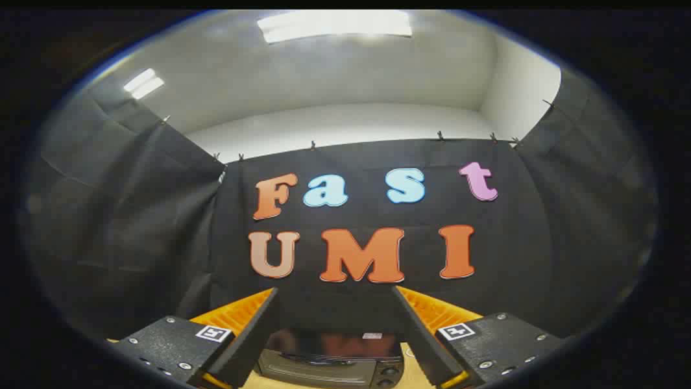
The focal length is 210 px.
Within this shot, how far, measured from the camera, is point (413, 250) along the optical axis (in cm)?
87.8

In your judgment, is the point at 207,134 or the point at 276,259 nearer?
the point at 276,259

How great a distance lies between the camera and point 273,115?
6.940 ft

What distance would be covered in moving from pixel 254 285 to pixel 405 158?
3.735 ft

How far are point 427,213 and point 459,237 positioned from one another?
0.201m

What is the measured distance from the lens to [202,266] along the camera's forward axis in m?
1.051

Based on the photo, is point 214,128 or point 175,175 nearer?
point 175,175

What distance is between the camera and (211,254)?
3.621ft

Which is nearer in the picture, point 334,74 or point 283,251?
point 283,251

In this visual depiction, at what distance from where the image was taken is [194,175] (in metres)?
1.097

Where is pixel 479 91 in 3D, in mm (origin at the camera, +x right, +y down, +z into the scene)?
(1496, -1387, 1757)

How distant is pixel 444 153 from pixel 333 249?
824mm

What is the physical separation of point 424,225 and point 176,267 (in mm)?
1399

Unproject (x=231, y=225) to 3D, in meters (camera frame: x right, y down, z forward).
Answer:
(-0.696, 0.204, 1.159)

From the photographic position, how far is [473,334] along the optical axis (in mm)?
60

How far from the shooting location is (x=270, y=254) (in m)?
1.024

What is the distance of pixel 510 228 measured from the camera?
805mm

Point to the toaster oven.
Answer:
[331, 360]
